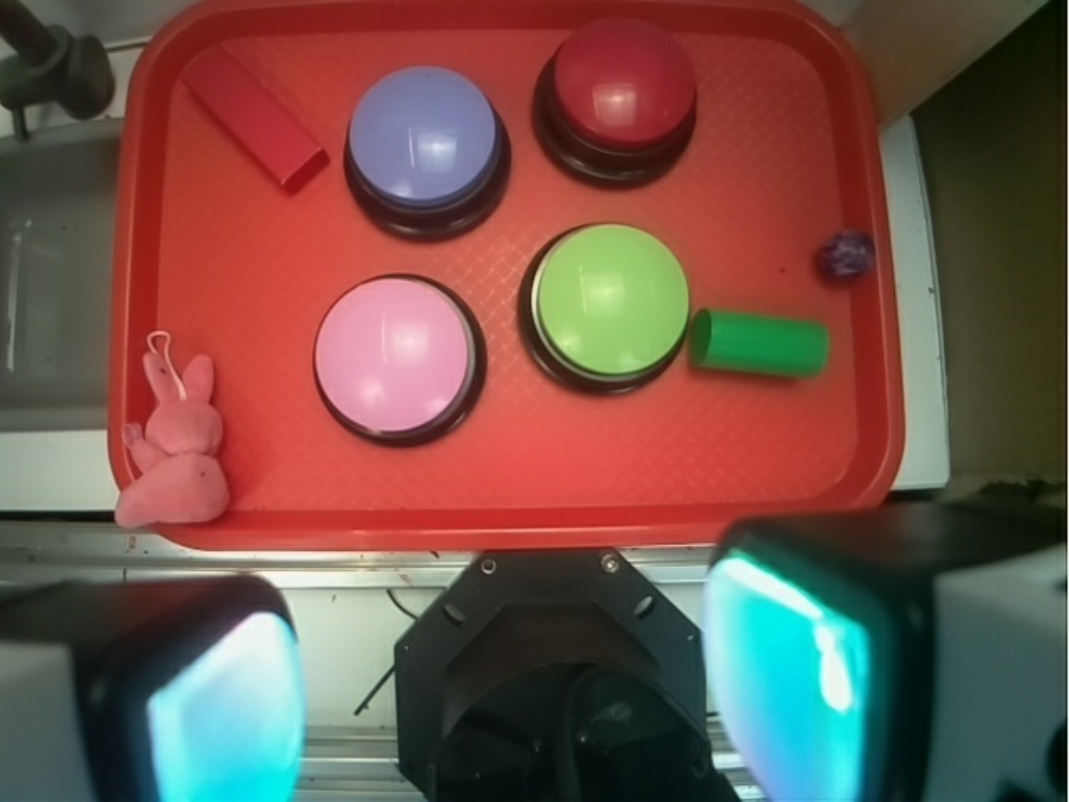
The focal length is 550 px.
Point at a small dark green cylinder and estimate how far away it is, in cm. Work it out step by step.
Pixel: (760, 340)
Opposite edges: (692, 337), (828, 352)
Apparent size = sqrt((828 - 692)**2 + (352 - 337)**2) = 137 px
Physical size ~ 6.6 cm
Depth = focal length * physical size / apparent size = 550 * 6.6 / 137 = 26.5 cm
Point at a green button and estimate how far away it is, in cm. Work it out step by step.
Pixel: (610, 301)
Opposite edges: (547, 255), (676, 341)
Apparent size = sqrt((676 - 547)**2 + (341 - 255)**2) = 155 px
Physical size ~ 7.3 cm
Depth = focal length * physical size / apparent size = 550 * 7.3 / 155 = 25.9 cm
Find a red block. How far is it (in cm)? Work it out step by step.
Pixel: (256, 119)
Opposite edges: (232, 138), (273, 99)
Apparent size = sqrt((273 - 232)**2 + (138 - 99)**2) = 57 px
Physical size ~ 3.1 cm
Depth = focal length * physical size / apparent size = 550 * 3.1 / 57 = 29.9 cm
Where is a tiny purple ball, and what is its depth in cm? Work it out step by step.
Pixel: (846, 256)
Opposite edges: (819, 268), (873, 241)
Apparent size = sqrt((873 - 819)**2 + (268 - 241)**2) = 60 px
Physical size ~ 2.9 cm
Depth = focal length * physical size / apparent size = 550 * 2.9 / 60 = 26.6 cm
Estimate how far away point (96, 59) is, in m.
0.285
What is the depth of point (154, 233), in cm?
28.8
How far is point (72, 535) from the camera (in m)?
0.287
